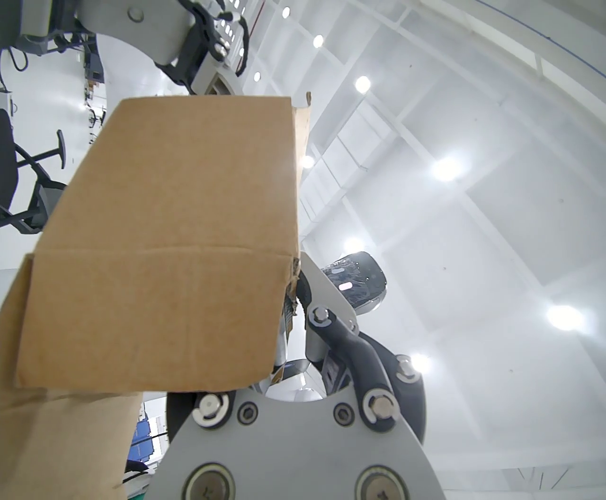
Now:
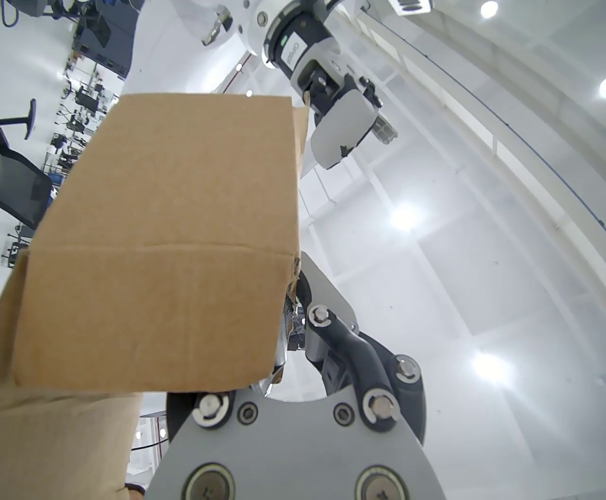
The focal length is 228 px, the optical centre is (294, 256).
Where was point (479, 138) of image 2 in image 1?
[519, 61]
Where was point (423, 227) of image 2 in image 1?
[470, 175]
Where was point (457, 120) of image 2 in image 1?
[490, 45]
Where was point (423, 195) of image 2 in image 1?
[464, 138]
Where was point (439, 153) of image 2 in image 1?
[476, 86]
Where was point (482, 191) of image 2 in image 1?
[534, 120]
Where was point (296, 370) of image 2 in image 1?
hidden
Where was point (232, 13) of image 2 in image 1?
out of view
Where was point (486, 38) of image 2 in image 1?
out of view
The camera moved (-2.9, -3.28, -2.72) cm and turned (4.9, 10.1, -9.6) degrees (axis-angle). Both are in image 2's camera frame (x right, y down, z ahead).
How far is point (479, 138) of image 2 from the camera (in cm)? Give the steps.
Match in image 1: (519, 61)
Lens distortion: too large to triangulate
Depth by eye ≈ 385.4 cm
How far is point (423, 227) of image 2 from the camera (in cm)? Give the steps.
Match in image 1: (470, 175)
Lens distortion: too large to triangulate
Depth by eye ≈ 409.7 cm
